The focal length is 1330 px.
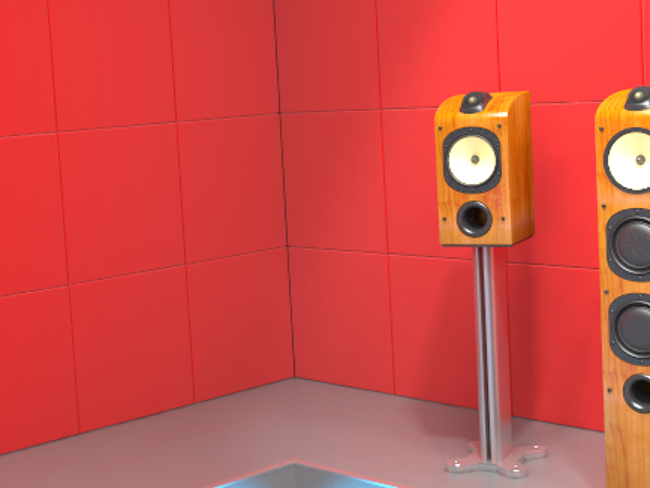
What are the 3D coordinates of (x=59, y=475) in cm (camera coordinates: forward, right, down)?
(389, -79, 69)

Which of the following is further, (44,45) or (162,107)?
(162,107)

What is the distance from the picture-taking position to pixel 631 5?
152 inches

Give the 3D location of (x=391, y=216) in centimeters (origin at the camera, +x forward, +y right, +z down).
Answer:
(461, 23, -10)

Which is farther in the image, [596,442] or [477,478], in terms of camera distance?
[596,442]

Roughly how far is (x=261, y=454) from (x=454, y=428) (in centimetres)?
63

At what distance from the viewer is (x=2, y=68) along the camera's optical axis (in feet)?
13.3

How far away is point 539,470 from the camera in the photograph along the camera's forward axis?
377 cm

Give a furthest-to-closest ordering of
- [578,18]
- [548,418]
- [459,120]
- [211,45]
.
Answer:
[211,45]
[548,418]
[578,18]
[459,120]

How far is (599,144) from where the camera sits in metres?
3.34

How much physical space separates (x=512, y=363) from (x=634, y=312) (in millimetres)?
1015

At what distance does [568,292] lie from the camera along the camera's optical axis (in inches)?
163

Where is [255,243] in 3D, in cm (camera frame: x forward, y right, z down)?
(487, -26, 0)

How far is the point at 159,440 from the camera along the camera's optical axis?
4.23 meters

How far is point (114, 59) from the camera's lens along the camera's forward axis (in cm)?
437

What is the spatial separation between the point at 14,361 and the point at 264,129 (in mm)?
1320

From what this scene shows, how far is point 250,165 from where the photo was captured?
4.84 metres

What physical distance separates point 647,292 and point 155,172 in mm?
1849

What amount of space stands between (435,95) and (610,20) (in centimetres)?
69

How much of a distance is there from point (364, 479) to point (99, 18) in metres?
1.74

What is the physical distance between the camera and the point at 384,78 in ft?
14.9

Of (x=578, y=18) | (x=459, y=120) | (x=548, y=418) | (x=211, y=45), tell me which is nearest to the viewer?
(x=459, y=120)
